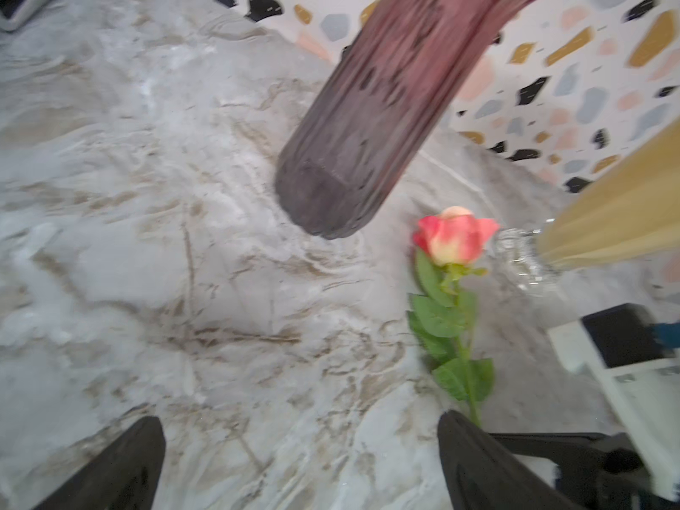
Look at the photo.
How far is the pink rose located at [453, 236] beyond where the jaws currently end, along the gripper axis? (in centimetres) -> 19.7 cm in the pointing direction.
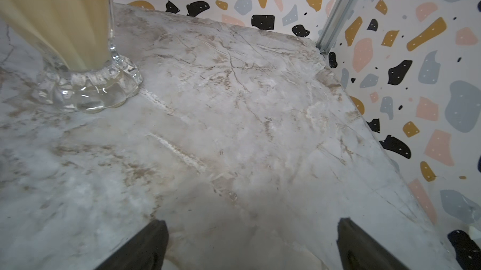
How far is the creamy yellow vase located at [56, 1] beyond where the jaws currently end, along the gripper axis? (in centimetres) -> 8.1 cm in the pointing direction.
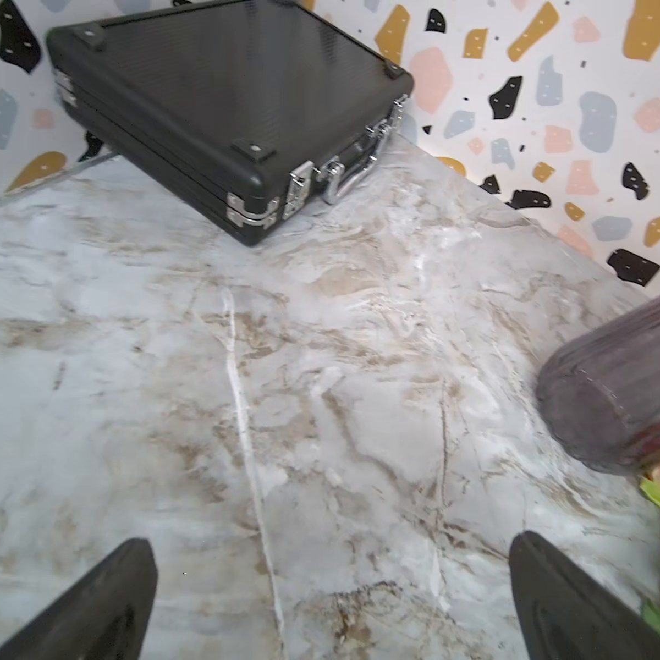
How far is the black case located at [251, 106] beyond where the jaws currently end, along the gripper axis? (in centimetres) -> 28.3 cm in the pointing direction.
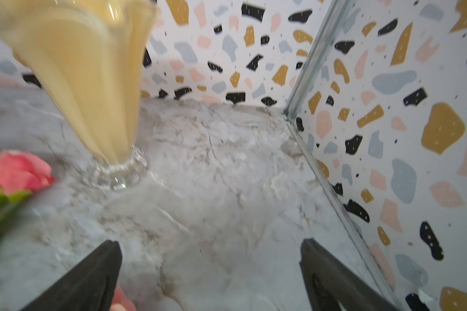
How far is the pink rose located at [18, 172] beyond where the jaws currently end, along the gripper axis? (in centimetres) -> 13.5 cm in the pointing direction.
